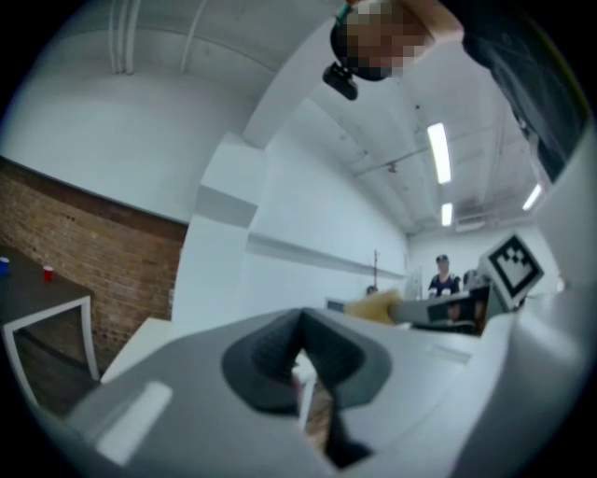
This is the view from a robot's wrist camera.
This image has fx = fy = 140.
Q1. Estimate how far from the lens the spot at pixel 218,127 is.
a) 3 ft b) 2 ft
A1. a

Q2. Need to know the nearer one: the spot at pixel 342,211 or the spot at pixel 291,264.
a) the spot at pixel 291,264 b) the spot at pixel 342,211
A2. a

Q3. Is the spot at pixel 204,238 nearer than 1.4 ft to the camera or not?
a) No b) Yes
A3. a

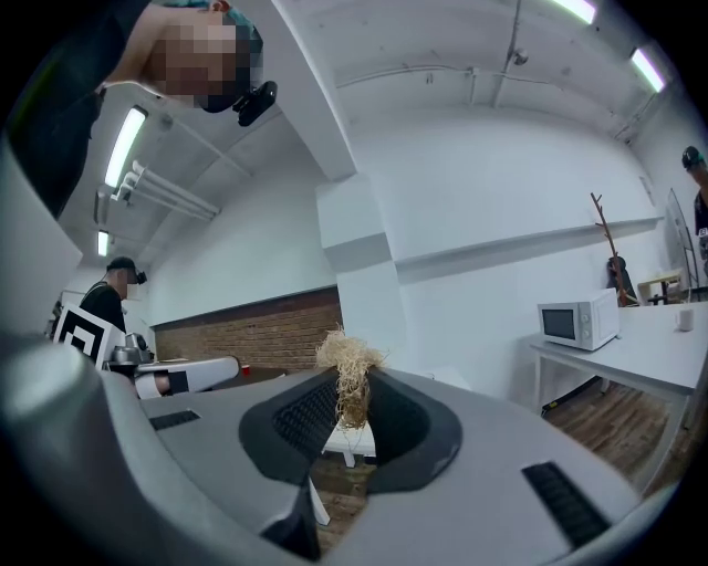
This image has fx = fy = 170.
Q4. Estimate how far from the lens the spot at pixel 403,279 is.
a) 8 ft b) 17 ft c) 2 ft d) 4 ft
A4. d

Q5. Need to know the nearer one: the spot at pixel 331,137 or the spot at pixel 245,237.
a) the spot at pixel 245,237 b) the spot at pixel 331,137
A5. b

Q6. Is the spot at pixel 483,294 nearer than 2.6 ft to the camera or not?
a) Yes b) No
A6. b

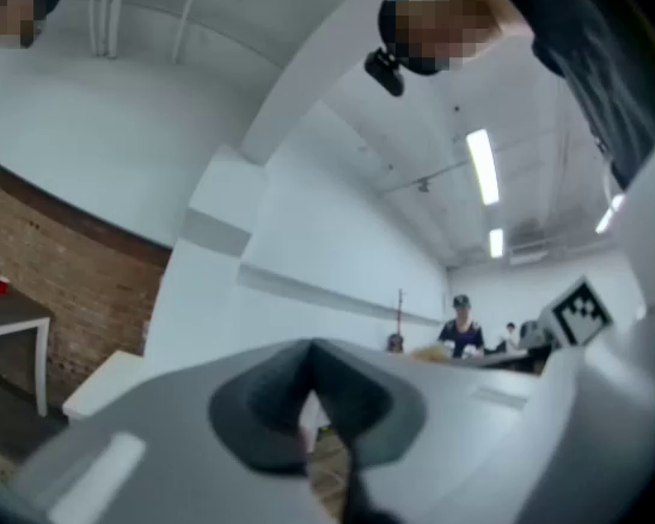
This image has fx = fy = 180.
Q7. Estimate how far from the lens the spot at pixel 237,241 is.
a) 6 ft b) 3 ft c) 1 ft d) 2 ft
A7. b

Q8. Need to know the nearer one: the spot at pixel 187,323 or the spot at pixel 447,296.
a) the spot at pixel 447,296 b) the spot at pixel 187,323
A8. b

Q9. Is the spot at pixel 385,302 nearer than 3 ft to the camera or not?
a) No b) Yes
A9. a

